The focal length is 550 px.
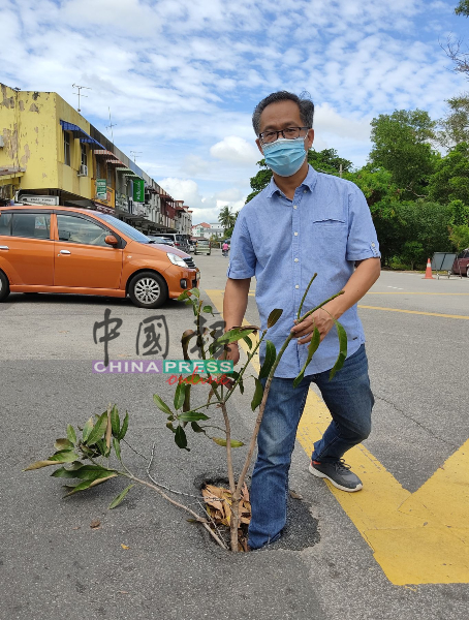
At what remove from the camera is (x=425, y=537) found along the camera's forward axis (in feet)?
7.71

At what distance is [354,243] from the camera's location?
2.19 meters

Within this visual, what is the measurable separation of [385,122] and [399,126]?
289cm

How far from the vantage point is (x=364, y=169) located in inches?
1587

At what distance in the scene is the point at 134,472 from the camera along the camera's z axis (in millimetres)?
2873

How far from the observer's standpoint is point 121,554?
7.07ft

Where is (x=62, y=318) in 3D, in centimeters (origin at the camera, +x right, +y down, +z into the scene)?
(-240, 12, 768)

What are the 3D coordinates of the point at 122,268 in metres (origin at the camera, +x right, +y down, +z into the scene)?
(-1.80, -0.67, 8.85)

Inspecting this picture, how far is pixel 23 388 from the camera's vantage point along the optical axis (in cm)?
435

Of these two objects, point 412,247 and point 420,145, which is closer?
point 412,247

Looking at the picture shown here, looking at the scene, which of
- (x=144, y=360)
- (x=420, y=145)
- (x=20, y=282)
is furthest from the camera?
(x=420, y=145)

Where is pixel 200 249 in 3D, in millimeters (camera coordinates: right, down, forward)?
(-3964, -7135, 64938)

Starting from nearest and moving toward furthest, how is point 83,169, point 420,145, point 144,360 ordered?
point 144,360 < point 83,169 < point 420,145

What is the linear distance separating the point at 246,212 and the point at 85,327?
5227mm

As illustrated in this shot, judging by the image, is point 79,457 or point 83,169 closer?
point 79,457

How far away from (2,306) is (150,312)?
235cm

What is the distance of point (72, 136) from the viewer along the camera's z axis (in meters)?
26.7

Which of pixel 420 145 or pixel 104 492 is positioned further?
pixel 420 145

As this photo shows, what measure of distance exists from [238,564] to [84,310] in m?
6.92

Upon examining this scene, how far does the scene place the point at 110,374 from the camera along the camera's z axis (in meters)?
4.85

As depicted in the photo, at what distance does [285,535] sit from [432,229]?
3483 cm

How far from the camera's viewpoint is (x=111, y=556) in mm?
2141

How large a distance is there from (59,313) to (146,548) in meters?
6.39
